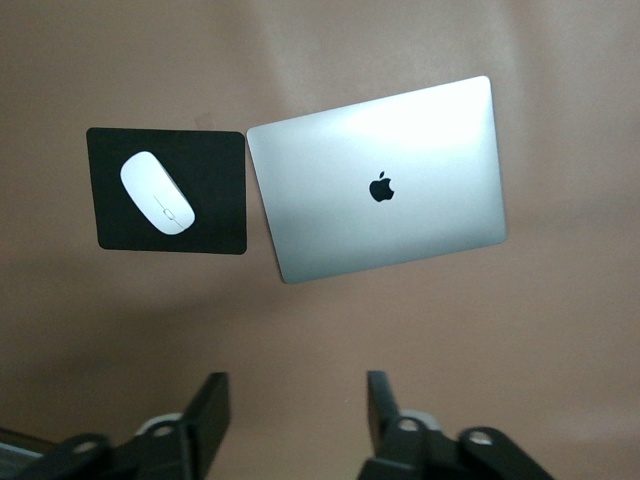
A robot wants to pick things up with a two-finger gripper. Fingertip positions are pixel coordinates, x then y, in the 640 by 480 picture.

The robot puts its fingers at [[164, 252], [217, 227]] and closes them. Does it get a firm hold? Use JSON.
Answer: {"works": false, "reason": "misses"}

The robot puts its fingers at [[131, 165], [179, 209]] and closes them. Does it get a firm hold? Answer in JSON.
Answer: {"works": false, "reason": "too_narrow"}

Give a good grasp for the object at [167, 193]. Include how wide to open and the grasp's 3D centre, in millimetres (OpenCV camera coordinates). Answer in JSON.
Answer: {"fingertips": [[126, 199], [187, 175]], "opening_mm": 89, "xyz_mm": [-217, -74, 504]}

